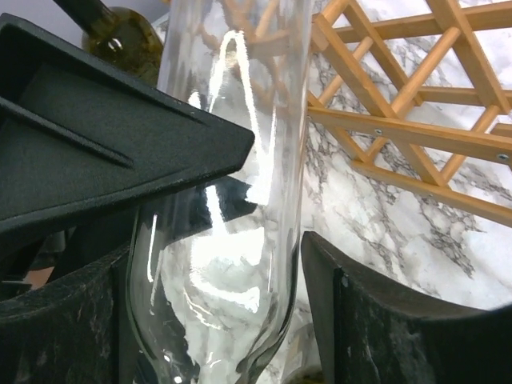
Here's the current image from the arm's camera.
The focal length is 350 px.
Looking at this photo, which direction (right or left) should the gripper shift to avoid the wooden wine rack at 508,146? left
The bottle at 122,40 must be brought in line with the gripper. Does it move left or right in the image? right
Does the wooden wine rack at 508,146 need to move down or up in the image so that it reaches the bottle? up
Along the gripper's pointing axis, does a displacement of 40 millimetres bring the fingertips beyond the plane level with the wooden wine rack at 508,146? No.
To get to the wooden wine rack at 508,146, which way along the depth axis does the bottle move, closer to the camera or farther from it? closer
